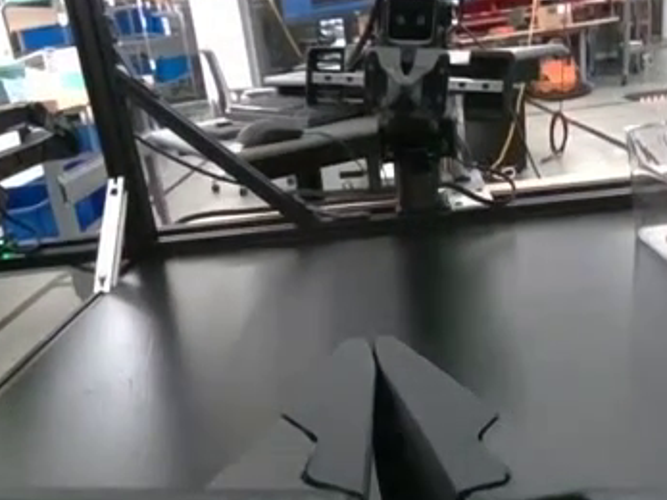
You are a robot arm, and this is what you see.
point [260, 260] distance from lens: 73.6 centimeters
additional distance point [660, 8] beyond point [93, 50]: 428.5 centimeters
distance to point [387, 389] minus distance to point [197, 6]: -494.9 centimeters
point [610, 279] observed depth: 55.5 centimeters
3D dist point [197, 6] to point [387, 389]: 544.6 centimeters
